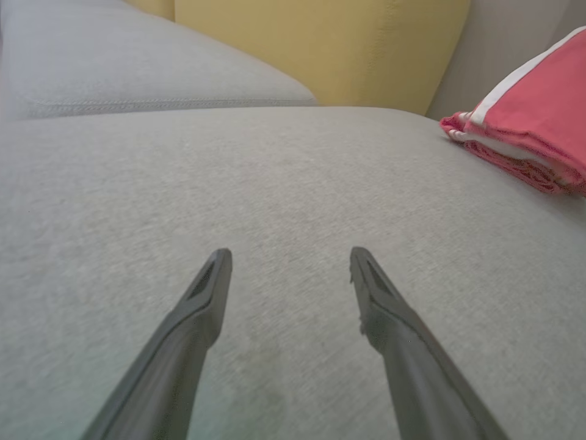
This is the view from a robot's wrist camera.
estimated depth of the spot at pixel (284, 24) (cm) ... 77
camera range to the spot at pixel (405, 192) (cm) ... 23
estimated depth of the spot at pixel (397, 371) (cm) ... 7
measured depth of the spot at pixel (548, 317) (cm) ... 17
